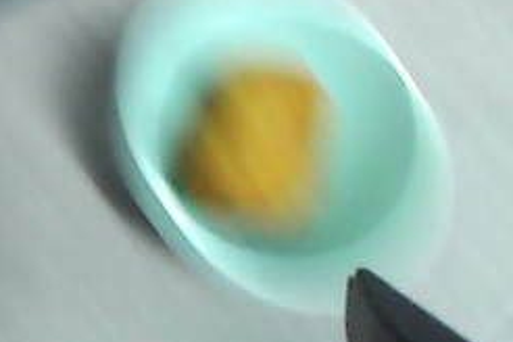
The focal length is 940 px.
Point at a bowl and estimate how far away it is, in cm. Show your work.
Position in the image: (386, 197)
Edges: (152, 223), (397, 60)
Apparent size = sqrt((397 - 152)^2 + (223 - 60)^2) = 294 px
Real size: about 11.6 cm
Distance = focal length * real size / apparent size = 940 * 11.6 / 294 = 37.1 cm
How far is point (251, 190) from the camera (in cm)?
34.5
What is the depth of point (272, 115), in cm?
34.9
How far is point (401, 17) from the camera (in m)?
0.450
